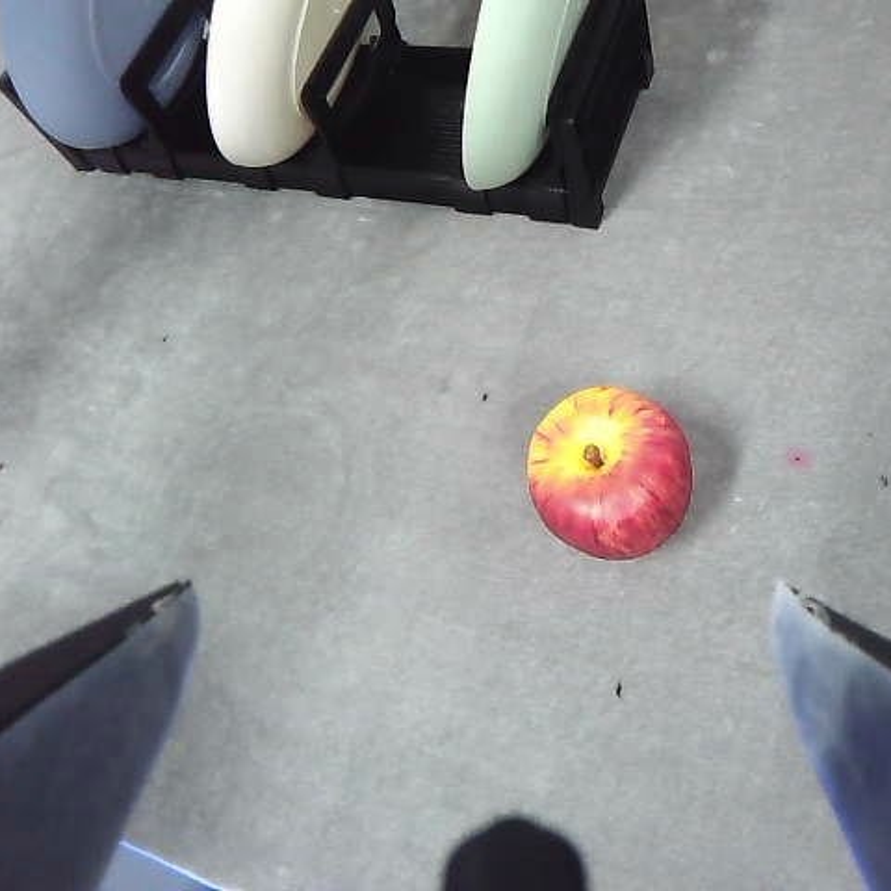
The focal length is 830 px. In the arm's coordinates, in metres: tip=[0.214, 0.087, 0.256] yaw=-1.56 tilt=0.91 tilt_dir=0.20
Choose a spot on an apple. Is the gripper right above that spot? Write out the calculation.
Apple: at (607, 453)
Spot straight below the gripper: (640, 799)
Gap right in the picture ~ 0.001 m
Gap up in the picture ~ 0.125 m
Picture right, in the arm's axes = (cos(yaw), sin(yaw)) = (cos(-1.56), sin(-1.56)) = (0.011, -1.000)
Picture up, in the arm's axes = (-sin(yaw), cos(yaw)) = (1.000, 0.011)
Move = gap right * picture right + gap up * picture up = 0.001 * (0.011, -1.000) + 0.125 * (1.000, 0.011) = (0.125, 0.000) m
New position = tip + move = (0.214, 0.087) + (0.125, 0.000) = (0.339, 0.087) m
Distance to move = sqrt(0.125**2 + 0.000**2) = 0.125 m
Lined up (within 0.02 m)? 0.125 >= 0.02, so no
